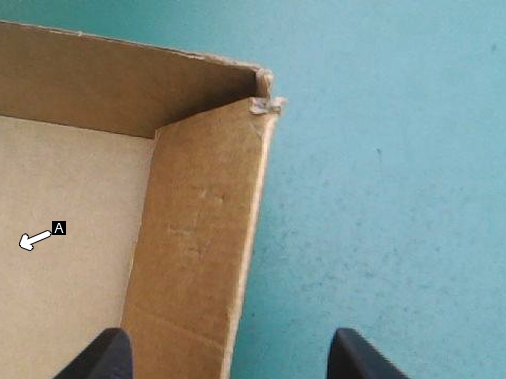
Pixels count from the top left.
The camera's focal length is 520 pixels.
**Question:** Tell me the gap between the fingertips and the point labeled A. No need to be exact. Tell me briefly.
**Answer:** My estimate: 19 cm.

